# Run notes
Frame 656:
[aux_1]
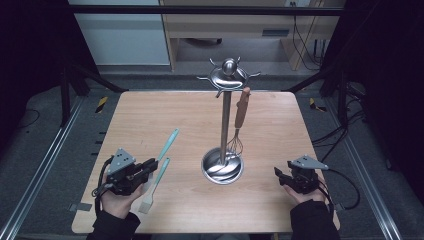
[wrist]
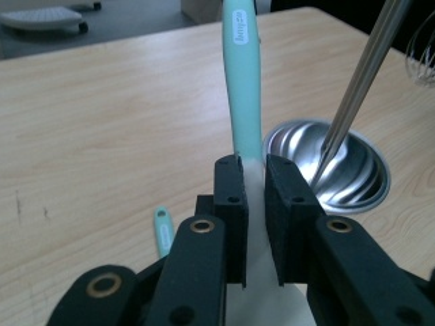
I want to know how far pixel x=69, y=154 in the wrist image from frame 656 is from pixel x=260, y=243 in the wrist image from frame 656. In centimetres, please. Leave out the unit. 28.6
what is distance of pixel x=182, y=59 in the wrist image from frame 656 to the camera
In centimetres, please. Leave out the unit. 47.7
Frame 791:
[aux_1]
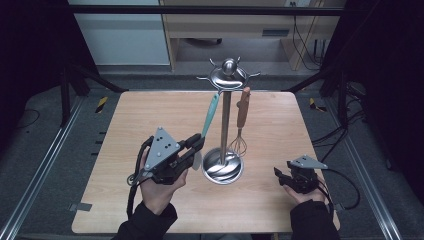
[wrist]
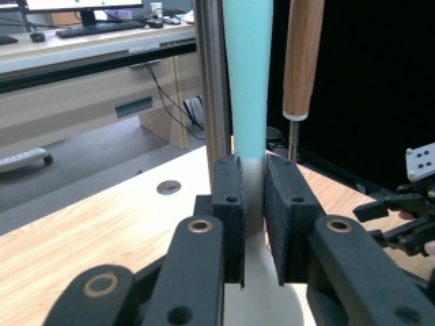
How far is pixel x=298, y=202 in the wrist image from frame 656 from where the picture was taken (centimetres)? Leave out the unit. 7.5
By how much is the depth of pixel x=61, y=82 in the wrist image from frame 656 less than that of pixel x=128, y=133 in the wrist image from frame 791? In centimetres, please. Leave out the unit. 170.4
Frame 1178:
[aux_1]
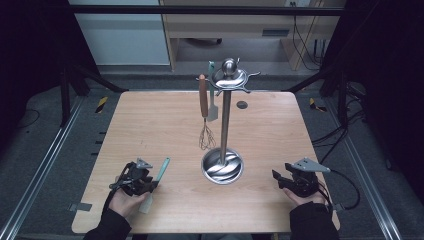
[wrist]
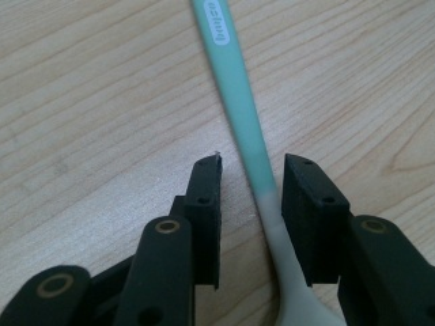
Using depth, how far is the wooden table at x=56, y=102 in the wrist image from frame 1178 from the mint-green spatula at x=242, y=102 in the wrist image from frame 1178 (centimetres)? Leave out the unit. 8.0
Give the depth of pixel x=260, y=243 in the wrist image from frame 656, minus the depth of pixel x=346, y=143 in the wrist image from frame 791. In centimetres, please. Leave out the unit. -94.7
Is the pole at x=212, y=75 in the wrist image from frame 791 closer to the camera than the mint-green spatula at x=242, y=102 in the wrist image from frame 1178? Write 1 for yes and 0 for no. 0
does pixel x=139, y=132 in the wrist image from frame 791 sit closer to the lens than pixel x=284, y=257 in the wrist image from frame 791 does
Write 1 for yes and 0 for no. 0
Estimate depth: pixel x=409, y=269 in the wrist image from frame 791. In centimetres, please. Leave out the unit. 39.8
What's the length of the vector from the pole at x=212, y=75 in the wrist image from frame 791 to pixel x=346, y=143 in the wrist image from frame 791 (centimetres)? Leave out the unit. 97.1
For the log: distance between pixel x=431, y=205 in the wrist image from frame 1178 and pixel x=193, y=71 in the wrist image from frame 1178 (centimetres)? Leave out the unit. 11.3
